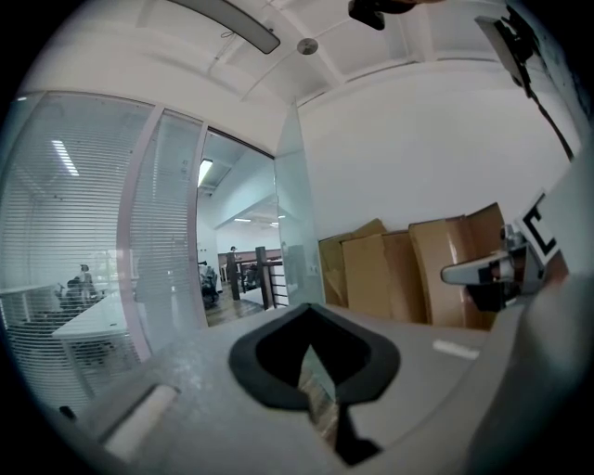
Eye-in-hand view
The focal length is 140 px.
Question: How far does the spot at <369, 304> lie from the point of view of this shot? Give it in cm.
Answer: about 78.5 cm

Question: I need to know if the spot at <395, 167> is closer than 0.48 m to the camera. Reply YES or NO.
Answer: NO

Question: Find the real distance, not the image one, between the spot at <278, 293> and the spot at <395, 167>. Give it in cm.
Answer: about 225.2 cm

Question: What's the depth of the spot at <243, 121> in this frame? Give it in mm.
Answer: about 1182 mm

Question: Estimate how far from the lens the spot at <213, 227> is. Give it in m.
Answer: about 3.754 m

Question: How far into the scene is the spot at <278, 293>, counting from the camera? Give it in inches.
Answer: about 84.4 in

